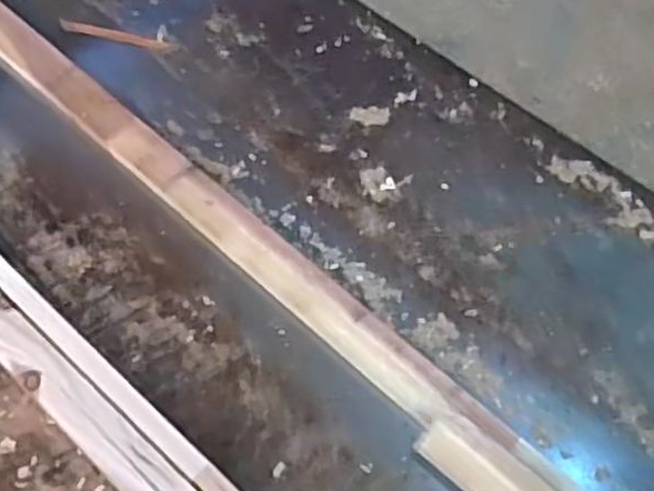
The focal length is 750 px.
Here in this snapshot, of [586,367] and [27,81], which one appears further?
[27,81]

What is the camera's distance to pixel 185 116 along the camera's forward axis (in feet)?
2.638

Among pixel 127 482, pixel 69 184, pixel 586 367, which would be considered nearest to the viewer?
pixel 127 482

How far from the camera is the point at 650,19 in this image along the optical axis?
2.133 meters

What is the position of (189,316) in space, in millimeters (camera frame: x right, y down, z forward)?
(-124, 64, 680)

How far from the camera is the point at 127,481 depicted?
0.563 m

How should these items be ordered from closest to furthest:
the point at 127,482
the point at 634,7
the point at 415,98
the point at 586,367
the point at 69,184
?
the point at 127,482 → the point at 586,367 → the point at 69,184 → the point at 415,98 → the point at 634,7

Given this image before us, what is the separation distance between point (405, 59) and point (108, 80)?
0.334 metres

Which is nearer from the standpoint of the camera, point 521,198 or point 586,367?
point 586,367

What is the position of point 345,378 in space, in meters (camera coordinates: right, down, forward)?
(0.017, 0.115, 0.645)

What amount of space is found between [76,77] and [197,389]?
373mm

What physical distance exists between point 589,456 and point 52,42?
2.317ft

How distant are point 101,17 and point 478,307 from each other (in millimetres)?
553

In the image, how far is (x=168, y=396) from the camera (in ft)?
2.105

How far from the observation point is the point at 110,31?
868 mm

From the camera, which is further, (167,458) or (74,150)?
(74,150)

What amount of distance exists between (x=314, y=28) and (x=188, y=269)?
1.141ft

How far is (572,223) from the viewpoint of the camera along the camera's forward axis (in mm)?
743

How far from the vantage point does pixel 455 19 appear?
1987 millimetres

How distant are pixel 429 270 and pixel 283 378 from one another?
0.573 feet

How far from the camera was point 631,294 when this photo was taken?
0.700 metres

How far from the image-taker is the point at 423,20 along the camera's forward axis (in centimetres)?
198.9

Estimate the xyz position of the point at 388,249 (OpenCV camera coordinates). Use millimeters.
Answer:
(60, 4, 724)
